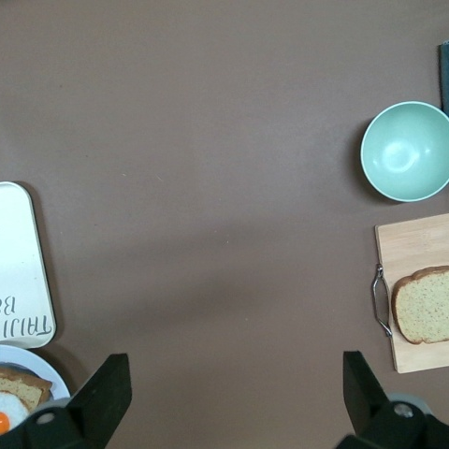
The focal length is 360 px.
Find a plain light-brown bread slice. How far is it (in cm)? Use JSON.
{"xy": [441, 303], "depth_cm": 53.6}
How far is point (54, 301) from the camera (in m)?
0.577
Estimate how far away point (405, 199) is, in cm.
50.0
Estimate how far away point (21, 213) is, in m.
0.556
